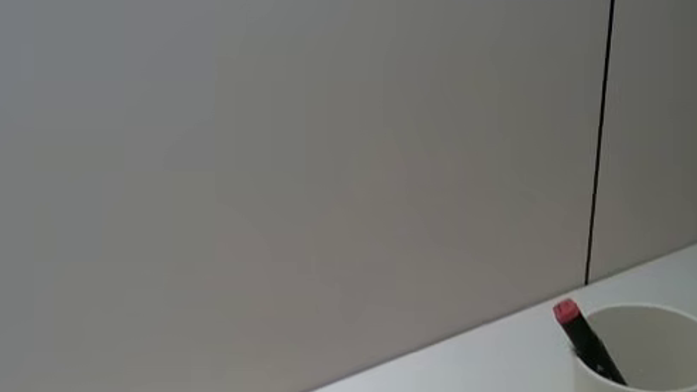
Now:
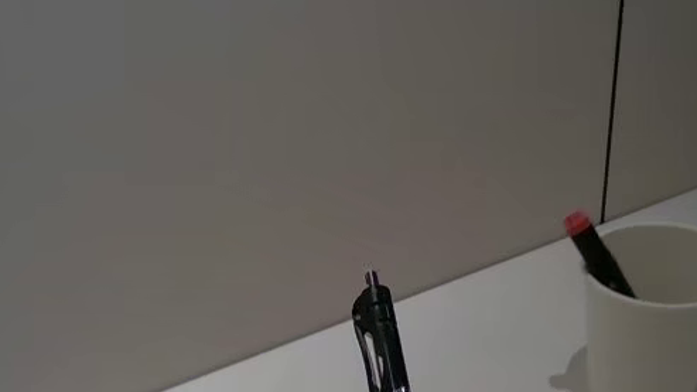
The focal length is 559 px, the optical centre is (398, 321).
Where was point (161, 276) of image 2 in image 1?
[161, 341]
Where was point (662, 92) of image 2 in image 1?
[644, 164]
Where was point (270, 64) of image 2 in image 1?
[273, 144]
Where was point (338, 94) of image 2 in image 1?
[337, 170]
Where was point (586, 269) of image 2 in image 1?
[574, 352]
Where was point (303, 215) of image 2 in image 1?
[300, 282]
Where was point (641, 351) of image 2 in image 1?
out of view
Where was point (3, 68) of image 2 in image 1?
[19, 152]
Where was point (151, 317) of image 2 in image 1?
[149, 380]
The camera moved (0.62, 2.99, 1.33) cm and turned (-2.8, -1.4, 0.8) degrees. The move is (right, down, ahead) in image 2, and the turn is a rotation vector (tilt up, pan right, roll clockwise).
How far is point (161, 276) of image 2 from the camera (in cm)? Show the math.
In image 1: (161, 341)
Lens distortion: small
Without the rotation = (161, 341) rotated by (2.8, 1.4, -0.8) degrees = (177, 317)
Disparity in y = 317 - 276 = 41 px
Pixels from centre = 317 - 321 = -4 px
Depth = (focal length * move down - pixels from centre * move ahead) / disparity = (559 * 2.99 - (-4) * 1.33) / 41 = (1671.41 - (-5.32)) / 41 = 1676.73 / 41 = 40.9 cm
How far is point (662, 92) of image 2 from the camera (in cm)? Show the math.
In image 1: (644, 164)
Lens distortion: small
Without the rotation = (644, 164) rotated by (2.8, 1.4, -0.8) degrees = (662, 129)
Disparity in y = 129 - 92 = 37 px
Pixels from centre = 129 - 321 = -192 px
Depth = (focal length * move down - pixels from centre * move ahead) / disparity = (559 * 2.99 - (-192) * 1.33) / 37 = (1671.41 - (-255.36)) / 37 = 1926.77 / 37 = 52.1 cm
